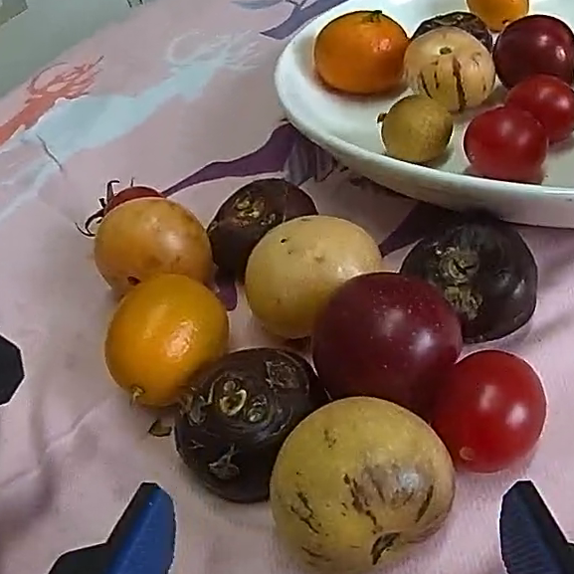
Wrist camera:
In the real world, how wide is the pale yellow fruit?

Best guess: 1.6 inches.

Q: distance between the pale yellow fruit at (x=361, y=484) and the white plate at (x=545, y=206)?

Roughly 4.2 inches in a straight line.

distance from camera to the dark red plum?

It's about 5.8 inches away.

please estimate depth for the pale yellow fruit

Estimated at 4.7 inches.

